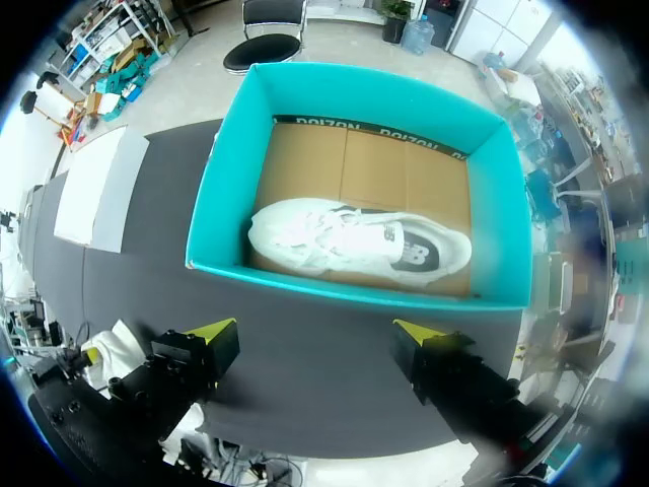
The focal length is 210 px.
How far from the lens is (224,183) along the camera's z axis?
22.9cm

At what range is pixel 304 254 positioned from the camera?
0.249m

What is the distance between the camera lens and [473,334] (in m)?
0.305

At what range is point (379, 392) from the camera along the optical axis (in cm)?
30.1

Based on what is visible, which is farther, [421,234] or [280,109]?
[280,109]

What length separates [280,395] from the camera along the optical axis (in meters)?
0.306

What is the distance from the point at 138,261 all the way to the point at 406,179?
22.24 inches

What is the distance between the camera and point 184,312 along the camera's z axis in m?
0.328

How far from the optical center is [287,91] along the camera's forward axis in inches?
10.64

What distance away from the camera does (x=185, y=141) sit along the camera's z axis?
373mm

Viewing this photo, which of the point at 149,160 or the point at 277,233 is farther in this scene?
the point at 149,160

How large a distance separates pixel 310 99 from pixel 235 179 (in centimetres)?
17.9

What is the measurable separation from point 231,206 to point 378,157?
0.846ft

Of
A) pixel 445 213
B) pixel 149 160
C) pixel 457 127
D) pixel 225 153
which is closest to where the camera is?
pixel 225 153

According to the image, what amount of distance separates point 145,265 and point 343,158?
0.449 m

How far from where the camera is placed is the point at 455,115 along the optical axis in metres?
0.238

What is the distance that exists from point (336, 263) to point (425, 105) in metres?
0.273

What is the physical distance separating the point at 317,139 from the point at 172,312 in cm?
42.4

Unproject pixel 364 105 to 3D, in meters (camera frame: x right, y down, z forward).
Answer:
(0.073, -0.223, 0.280)

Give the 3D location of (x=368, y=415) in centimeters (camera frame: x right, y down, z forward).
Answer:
(9.3, 31.1, 29.5)

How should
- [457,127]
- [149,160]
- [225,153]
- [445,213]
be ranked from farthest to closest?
[149,160]
[445,213]
[457,127]
[225,153]

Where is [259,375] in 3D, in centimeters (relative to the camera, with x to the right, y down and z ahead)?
(-10.2, 22.4, 31.1)

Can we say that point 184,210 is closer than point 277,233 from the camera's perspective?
No
